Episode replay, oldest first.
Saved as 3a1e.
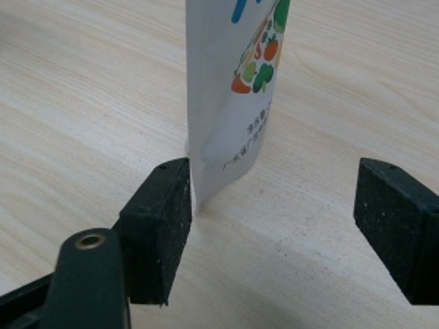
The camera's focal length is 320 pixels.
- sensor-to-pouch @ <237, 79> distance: 13 centimetres
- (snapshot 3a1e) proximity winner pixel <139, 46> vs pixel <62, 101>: Pixel <62, 101>
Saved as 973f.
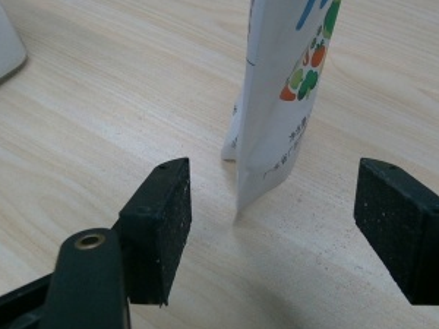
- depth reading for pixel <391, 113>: 20 centimetres
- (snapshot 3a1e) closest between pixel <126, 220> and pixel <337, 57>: Pixel <126, 220>
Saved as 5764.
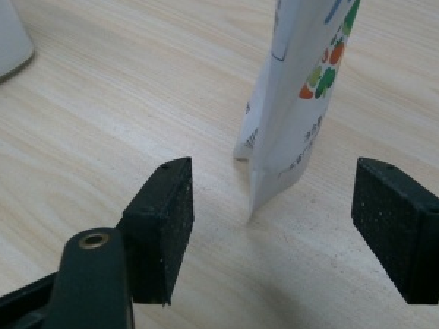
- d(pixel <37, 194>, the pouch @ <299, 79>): 13 centimetres
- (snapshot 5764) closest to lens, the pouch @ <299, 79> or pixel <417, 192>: Pixel <417, 192>
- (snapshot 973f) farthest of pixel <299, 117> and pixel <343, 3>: Pixel <343, 3>
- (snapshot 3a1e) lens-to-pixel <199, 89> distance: 11 centimetres
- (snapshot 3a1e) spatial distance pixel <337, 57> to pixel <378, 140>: 8 centimetres
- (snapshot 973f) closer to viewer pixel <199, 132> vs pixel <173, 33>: Pixel <199, 132>
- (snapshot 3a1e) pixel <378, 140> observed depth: 19 centimetres
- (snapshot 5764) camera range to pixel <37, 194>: 16 centimetres
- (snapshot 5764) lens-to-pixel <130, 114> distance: 19 centimetres
